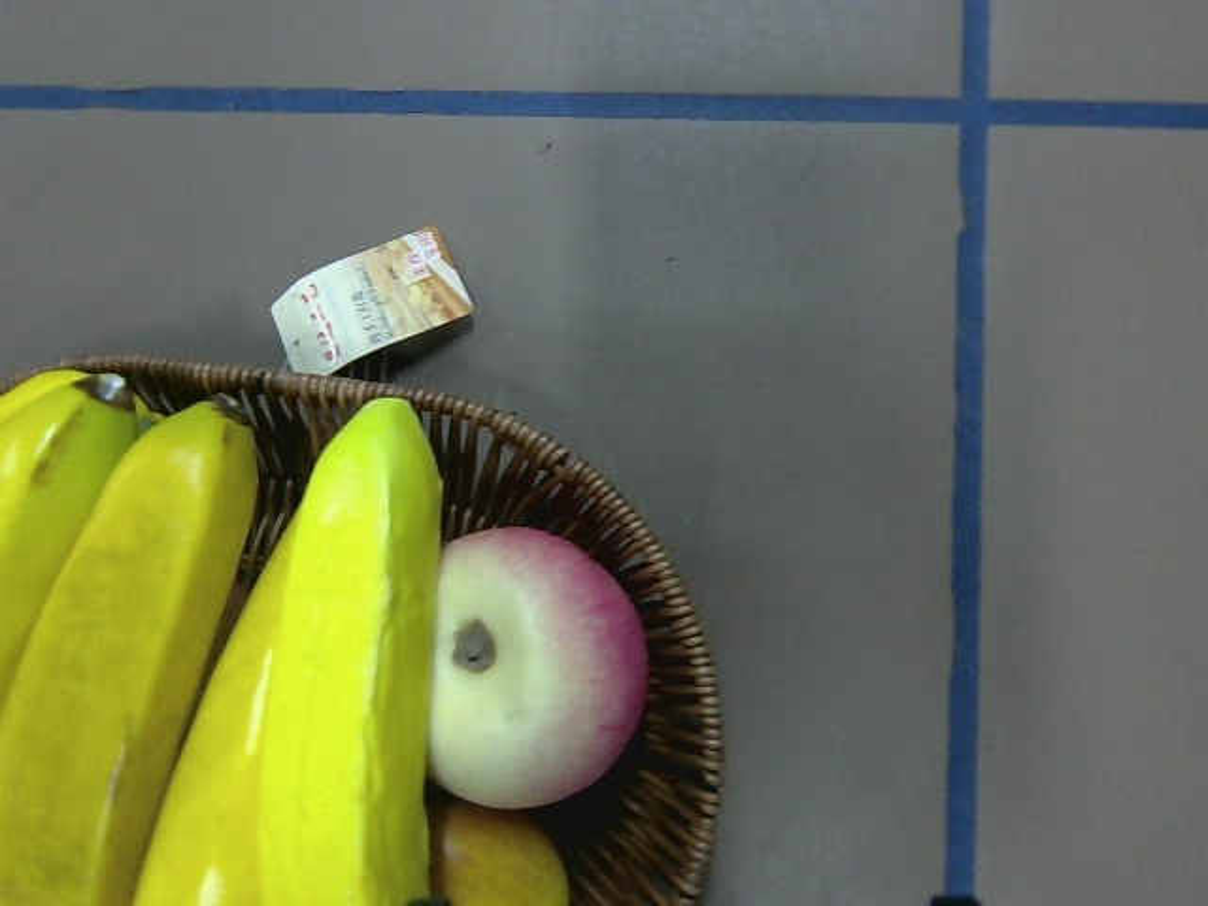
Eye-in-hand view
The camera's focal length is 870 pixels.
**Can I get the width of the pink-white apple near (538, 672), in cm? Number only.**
6.1

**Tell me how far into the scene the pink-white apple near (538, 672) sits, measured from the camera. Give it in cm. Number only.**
23.3

